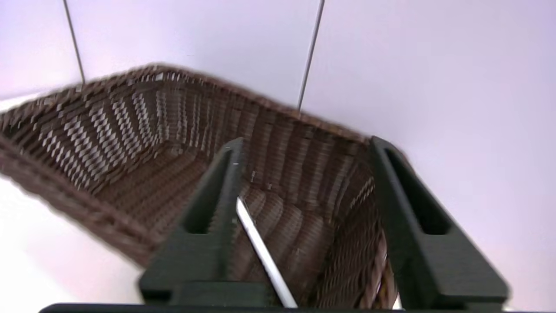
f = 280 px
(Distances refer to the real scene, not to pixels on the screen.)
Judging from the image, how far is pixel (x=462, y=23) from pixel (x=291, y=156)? The distance from pixel (x=462, y=23) to pixel (x=291, y=156) is 18.3 centimetres.
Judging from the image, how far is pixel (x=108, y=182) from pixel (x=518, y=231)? The distance from pixel (x=108, y=182) to pixel (x=518, y=231) is 40.6 centimetres.
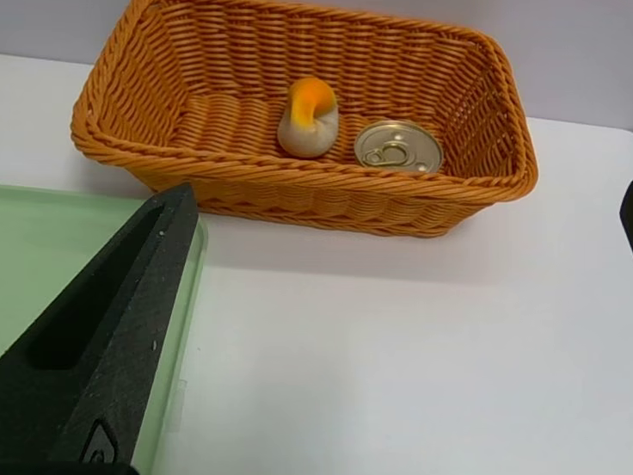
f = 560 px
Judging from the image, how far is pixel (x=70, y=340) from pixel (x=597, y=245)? The distance from pixel (x=70, y=340) to pixel (x=597, y=245) is 44.2 centimetres.
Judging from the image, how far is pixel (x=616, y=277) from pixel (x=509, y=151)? The distance from pixel (x=616, y=277) to pixel (x=509, y=151) is 14.1 centimetres.
